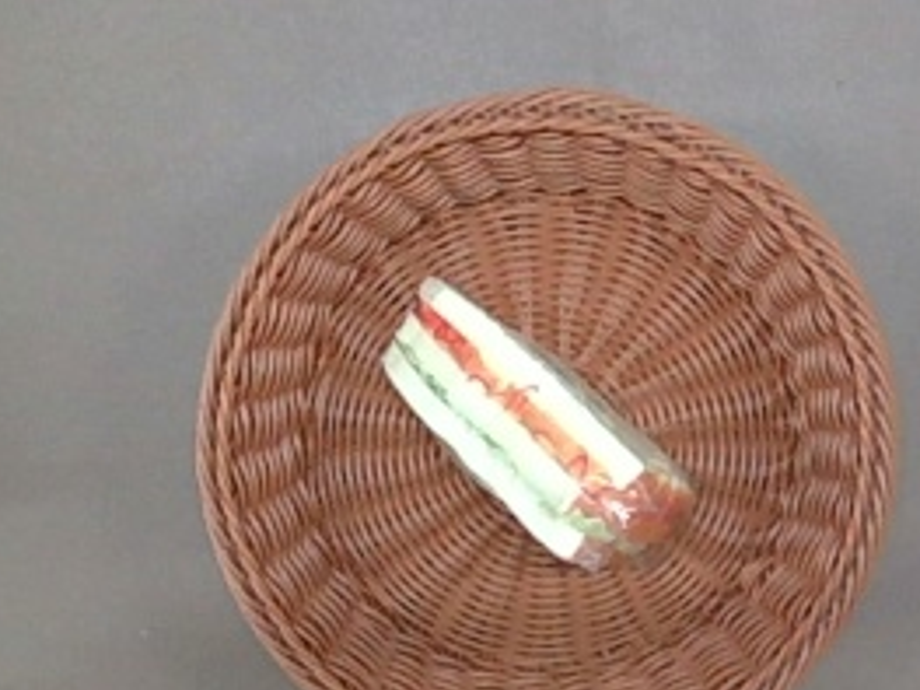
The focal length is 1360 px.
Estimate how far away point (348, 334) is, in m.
0.60
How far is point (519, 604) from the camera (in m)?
0.62
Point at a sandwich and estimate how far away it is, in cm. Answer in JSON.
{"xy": [529, 429], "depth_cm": 52.0}
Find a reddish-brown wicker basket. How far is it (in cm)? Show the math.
Pixel: (316, 586)
Edge pixels: (197, 439), (893, 439)
Size in pixels = 893 - 197 = 696 px
Real size ≈ 29.1 cm
Depth = focal length · real size / size in pixels = 1360 · 29.1 / 696 = 56.9 cm
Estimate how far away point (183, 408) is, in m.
0.62
